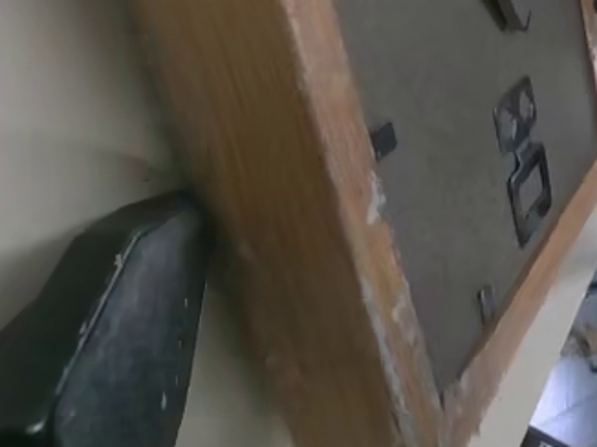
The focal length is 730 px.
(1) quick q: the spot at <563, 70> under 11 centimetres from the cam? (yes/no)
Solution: no
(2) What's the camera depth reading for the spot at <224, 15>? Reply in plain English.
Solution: I'd say 8.0 centimetres.
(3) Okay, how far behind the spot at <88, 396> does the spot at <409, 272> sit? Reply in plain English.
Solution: Around 3.2 centimetres, I think.
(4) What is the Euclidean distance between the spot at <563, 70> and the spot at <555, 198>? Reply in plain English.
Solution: My estimate is 3.1 centimetres.
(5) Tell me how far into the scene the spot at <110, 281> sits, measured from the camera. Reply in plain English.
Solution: Around 7.1 centimetres.
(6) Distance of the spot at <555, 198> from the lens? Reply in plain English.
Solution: About 15.9 centimetres.
